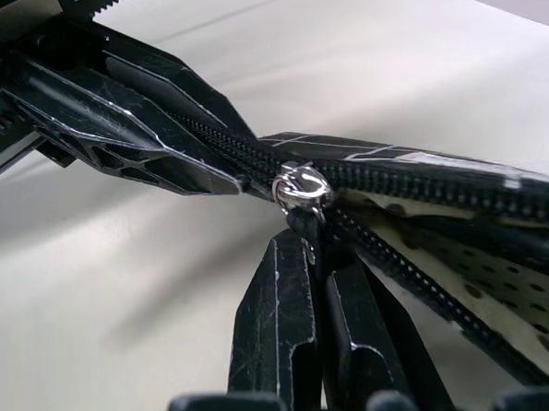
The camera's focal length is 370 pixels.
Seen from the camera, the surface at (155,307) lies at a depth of sixteen centimetres.
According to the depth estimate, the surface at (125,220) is nineteen centimetres from the camera.
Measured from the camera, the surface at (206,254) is seventeen centimetres away.
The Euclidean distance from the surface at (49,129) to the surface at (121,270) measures ten centimetres.
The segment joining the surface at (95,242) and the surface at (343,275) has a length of sixteen centimetres.
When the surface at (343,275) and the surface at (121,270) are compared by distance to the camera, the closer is the surface at (343,275).
